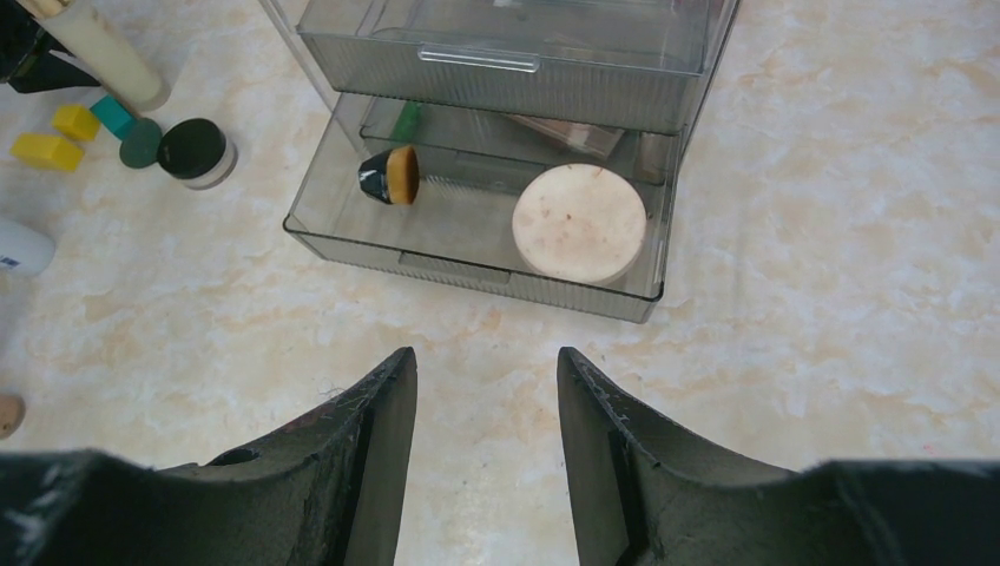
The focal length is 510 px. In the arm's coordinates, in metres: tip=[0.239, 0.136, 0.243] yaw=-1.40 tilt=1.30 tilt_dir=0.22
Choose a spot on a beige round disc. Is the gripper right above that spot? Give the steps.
Beige round disc: pixel (578, 211)
Going straight down, the gripper lands at: (538, 451)
Gap right in the image ≈ 0.036 m
Gap up in the image ≈ 0.144 m
Image right, in the arm's axes = (cos(yaw), sin(yaw)) = (cos(-1.40), sin(-1.40)) = (0.170, -0.985)
Image up, in the arm's axes = (-sin(yaw), cos(yaw)) = (0.985, 0.170)
Move = gap right · image right + gap up · image up = 0.036 · (0.170, -0.985) + 0.144 · (0.985, 0.170) = (0.148, -0.011) m
Goal = tip + move = (0.239, 0.136) + (0.148, -0.011) = (0.387, 0.125) m
Distance to move = √(0.148² + (-0.011)²) = 0.148 m
Lined up (within 0.02 m)? 0.148 ≥ 0.02, so no
